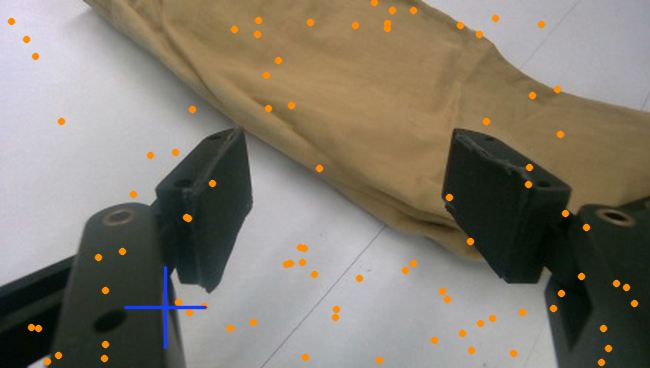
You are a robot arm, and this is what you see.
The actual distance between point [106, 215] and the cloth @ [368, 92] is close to 165 millimeters.
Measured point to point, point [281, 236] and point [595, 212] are 127 millimeters apart.
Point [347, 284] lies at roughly 162 millimeters from the camera.
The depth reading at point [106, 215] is 75 millimeters.
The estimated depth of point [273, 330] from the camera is 147 millimeters.
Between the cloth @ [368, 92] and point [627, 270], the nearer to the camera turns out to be point [627, 270].
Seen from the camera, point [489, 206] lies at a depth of 89 millimeters.
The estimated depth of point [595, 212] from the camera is 71 millimeters.
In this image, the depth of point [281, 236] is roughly 167 millimeters.
